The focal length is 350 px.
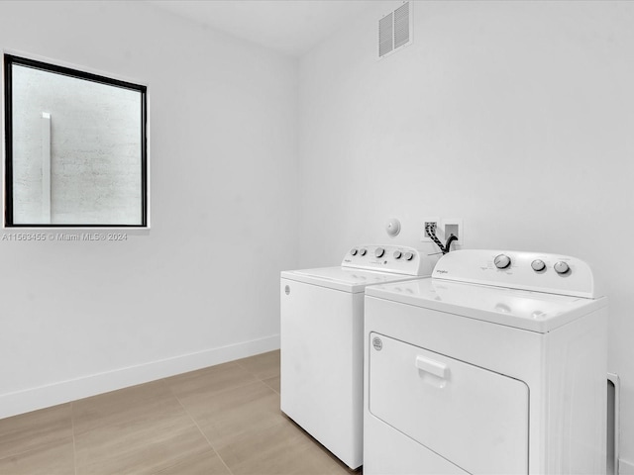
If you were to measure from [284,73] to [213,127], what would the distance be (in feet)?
2.74

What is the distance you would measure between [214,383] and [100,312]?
0.84m

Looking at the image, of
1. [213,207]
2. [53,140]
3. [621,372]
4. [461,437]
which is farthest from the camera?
[213,207]

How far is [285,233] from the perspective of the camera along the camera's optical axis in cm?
297

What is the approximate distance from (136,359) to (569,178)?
2.59 metres

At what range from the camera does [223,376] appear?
2.40 m

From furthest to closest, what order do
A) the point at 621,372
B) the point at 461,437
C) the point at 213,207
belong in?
1. the point at 213,207
2. the point at 621,372
3. the point at 461,437

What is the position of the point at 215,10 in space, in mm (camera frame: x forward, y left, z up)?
(2346, 679, 1521)

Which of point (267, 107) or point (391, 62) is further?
point (267, 107)

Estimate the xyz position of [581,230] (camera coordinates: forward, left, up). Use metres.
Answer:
(1.41, -1.07, 0.03)

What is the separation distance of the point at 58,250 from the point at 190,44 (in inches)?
63.3

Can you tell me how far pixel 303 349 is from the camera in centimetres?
169

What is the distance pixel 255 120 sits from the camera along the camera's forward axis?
2.78 metres

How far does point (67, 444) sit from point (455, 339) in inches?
71.4

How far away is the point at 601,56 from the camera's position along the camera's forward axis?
136 cm

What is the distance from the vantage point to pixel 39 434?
1.72m

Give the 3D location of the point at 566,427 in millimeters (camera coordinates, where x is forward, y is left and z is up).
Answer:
(978, -695, -529)

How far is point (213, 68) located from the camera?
2.56 meters

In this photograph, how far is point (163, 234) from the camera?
2.38 metres

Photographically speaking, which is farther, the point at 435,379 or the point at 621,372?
the point at 621,372

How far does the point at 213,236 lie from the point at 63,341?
109 centimetres

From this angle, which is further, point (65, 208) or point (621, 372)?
point (65, 208)

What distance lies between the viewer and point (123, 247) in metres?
2.23
